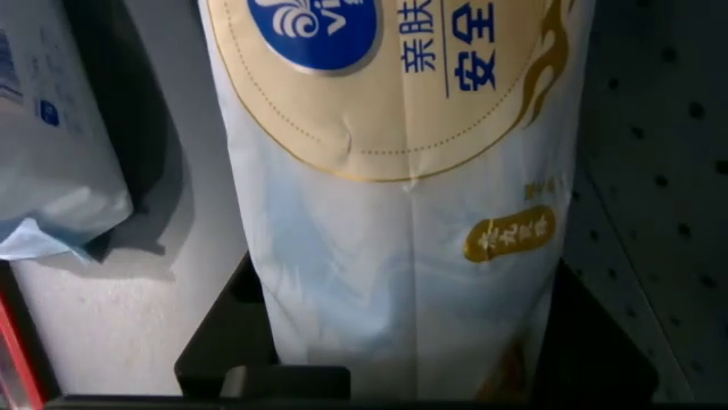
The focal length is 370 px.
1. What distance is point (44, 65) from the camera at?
15 centimeters
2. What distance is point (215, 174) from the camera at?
21 centimeters
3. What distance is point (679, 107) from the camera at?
17 centimeters
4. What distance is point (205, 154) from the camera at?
21 centimeters
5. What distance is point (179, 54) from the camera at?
21 centimeters
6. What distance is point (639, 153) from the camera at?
19 centimeters
